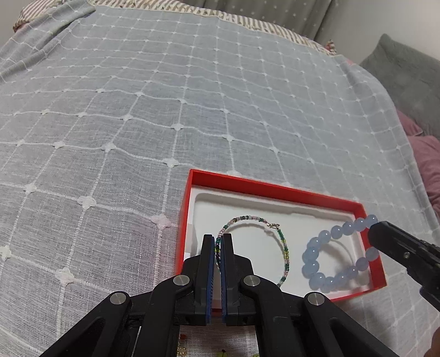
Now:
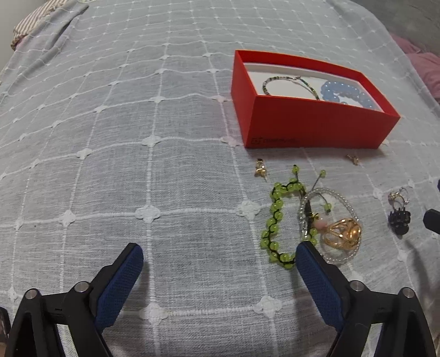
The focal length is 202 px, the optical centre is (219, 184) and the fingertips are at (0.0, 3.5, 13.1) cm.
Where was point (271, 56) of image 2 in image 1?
[247, 183]
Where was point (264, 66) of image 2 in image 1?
[235, 198]
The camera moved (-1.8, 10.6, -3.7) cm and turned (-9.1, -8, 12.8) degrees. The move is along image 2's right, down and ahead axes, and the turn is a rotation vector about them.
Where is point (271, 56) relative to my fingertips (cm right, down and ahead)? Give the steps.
Match in image 1: (247, 183)
Lens distortion: too large to triangulate
Depth by eye ≈ 18.0 cm
Right of the camera ≈ 5.6 cm
Down from the camera ≈ -13.7 cm
From the fingertips = (right, down, depth) - fingertips = (5.6, -13.7, 18.0) - (0.0, 3.5, 13.1) = (5.6, -17.2, 4.9) cm
Between the fingers? no
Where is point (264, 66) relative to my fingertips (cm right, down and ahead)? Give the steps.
Match in image 1: (235, 198)
Lens distortion: too large to triangulate
Depth by eye ≈ 18.3 cm
Right of the camera ≈ 4.8 cm
Down from the camera ≈ -12.5 cm
From the fingertips = (right, down, depth) - fingertips = (4.8, -12.5, 18.3) - (0.0, 3.5, 13.1) = (4.8, -16.0, 5.2) cm
Between the fingers? no
